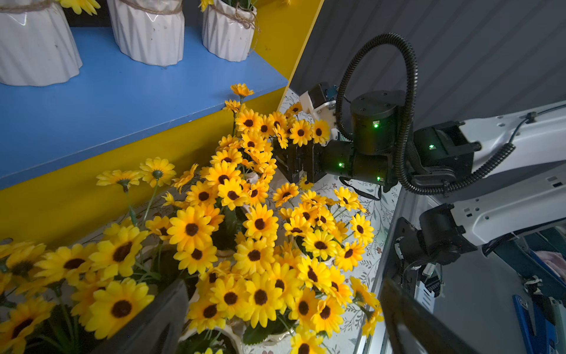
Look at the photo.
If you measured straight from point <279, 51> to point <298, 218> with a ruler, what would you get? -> My estimate is 35 cm.
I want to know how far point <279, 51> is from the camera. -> I'd say 42 cm.
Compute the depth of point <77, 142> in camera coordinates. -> About 20 cm.
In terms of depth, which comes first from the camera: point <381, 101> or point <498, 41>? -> Point <381, 101>, it seems.
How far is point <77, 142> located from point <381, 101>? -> roughly 34 cm
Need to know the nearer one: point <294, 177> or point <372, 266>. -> Point <294, 177>, I think.
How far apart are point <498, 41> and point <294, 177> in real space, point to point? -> I'd say 55 cm.
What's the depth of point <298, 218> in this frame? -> Looks like 24 cm.
